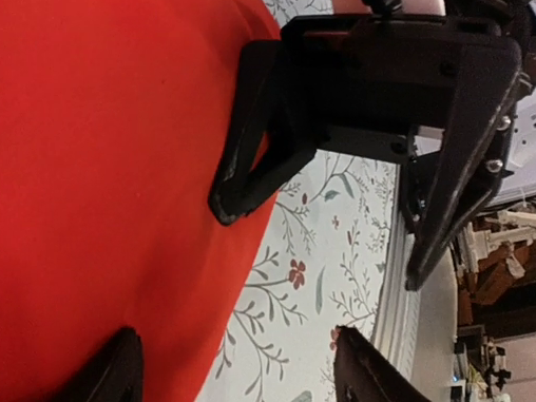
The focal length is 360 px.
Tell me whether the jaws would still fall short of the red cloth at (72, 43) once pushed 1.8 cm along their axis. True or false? True
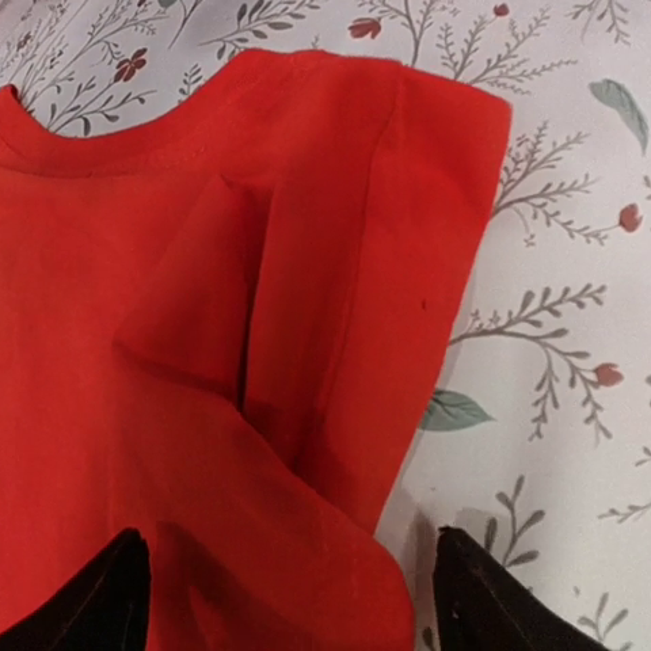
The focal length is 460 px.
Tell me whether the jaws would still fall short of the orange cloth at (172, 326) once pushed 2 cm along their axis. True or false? True
